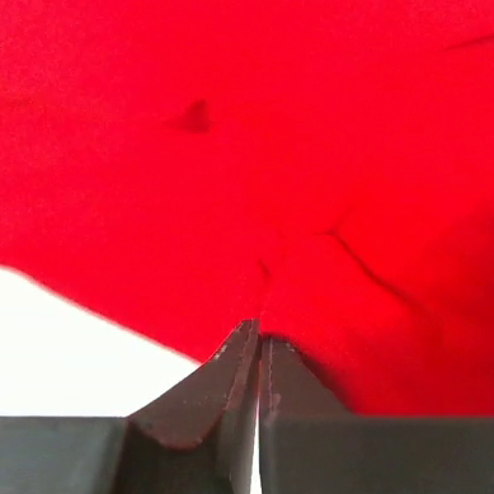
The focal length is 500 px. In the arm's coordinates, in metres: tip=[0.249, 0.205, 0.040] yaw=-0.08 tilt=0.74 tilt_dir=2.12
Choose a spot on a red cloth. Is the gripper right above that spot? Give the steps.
Red cloth: at (422, 170)
Going straight down, the gripper lands at: (288, 319)
Offset right in the picture: about 0.038 m
Offset up in the picture: about 0.050 m
Picture right, in the arm's axes = (cos(yaw), sin(yaw)) = (cos(-0.08), sin(-0.08)) = (0.997, -0.080)
Picture up, in the arm's axes = (-sin(yaw), cos(yaw)) = (0.080, 0.997)
Move = offset right * picture right + offset up * picture up = 0.038 * (0.997, -0.080) + 0.050 * (0.080, 0.997) = (0.042, 0.047) m
Goal = tip + move = (0.249, 0.205) + (0.042, 0.047) = (0.291, 0.252) m
Length of the move = sqrt(0.042^2 + 0.047^2) = 0.063 m
Lined up (within 0.02 m)? 0.063 >= 0.02, so no
